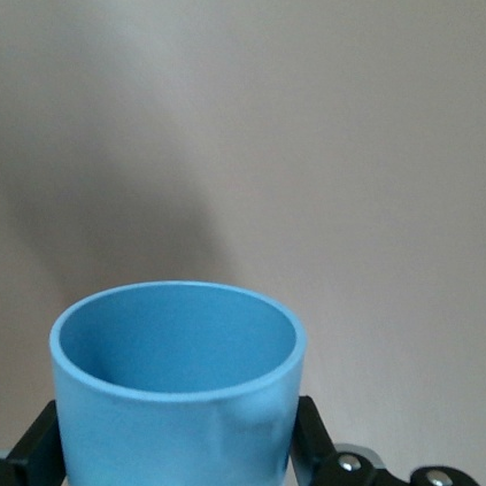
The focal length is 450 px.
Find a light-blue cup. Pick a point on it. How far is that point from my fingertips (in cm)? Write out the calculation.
Where the fingertips would meet: pixel (181, 418), depth ≈ 16.4 cm
Light-blue cup: pixel (178, 372), depth ≈ 16.5 cm
Forward = object depth - fingertip depth = 16.5 - 16.4 = 0.1 cm
Right of the fingertips ≈ -0.1 cm
Down from the fingertips ≈ -1.7 cm
Total distance = sqrt(forward^2 + right^2 + down^2) = sqrt(0.1^2 + (-0.1)^2 + (-1.7)^2) = 1.7 cm
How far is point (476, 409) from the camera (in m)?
0.25
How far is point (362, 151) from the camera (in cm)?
25.9
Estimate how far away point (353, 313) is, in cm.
25.4
